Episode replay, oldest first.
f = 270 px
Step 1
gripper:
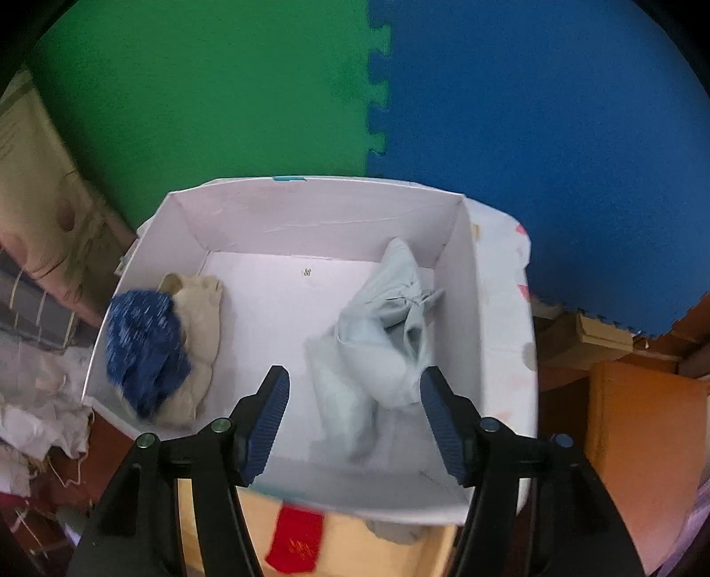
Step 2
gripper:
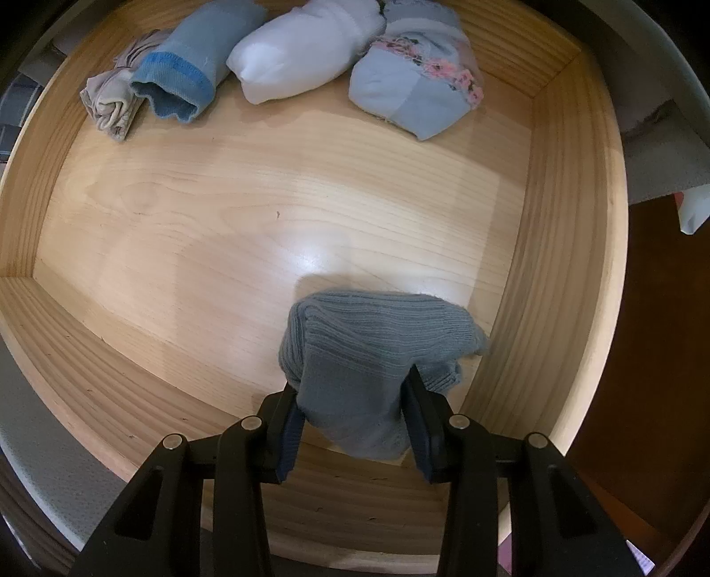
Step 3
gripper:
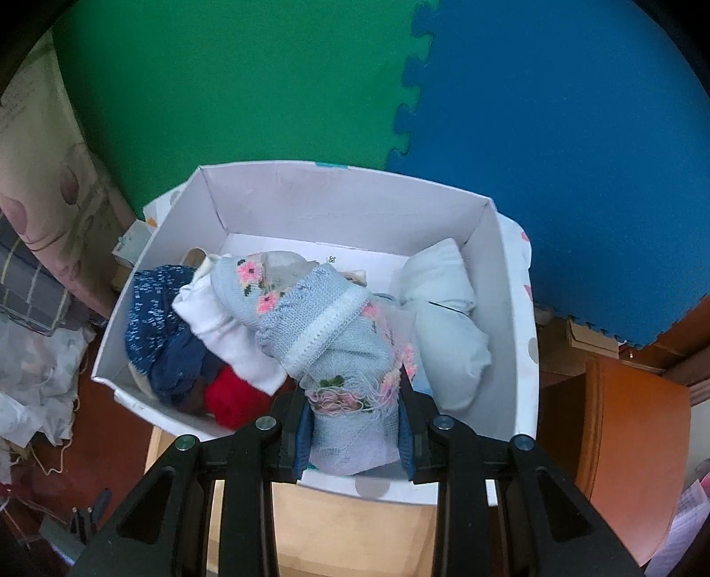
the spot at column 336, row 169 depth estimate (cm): 23.5
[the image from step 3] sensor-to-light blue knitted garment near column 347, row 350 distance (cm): 8.9
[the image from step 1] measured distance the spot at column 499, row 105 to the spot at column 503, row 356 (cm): 31.2
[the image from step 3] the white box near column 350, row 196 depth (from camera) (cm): 26.2
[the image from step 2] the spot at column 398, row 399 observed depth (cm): 10.5
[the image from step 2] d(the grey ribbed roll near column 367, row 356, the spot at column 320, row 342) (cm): 1.9
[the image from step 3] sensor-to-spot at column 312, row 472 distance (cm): 20.7
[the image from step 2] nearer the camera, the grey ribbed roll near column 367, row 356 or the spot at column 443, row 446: spot at column 443, row 446
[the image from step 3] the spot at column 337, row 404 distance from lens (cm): 8.9
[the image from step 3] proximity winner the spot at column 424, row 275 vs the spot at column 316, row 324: spot at column 316, row 324
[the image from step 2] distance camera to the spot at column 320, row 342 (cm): 10.2
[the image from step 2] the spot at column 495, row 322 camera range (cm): 14.6
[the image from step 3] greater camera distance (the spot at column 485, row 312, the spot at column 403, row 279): spot at column 403, row 279
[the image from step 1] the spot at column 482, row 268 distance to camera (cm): 31.5
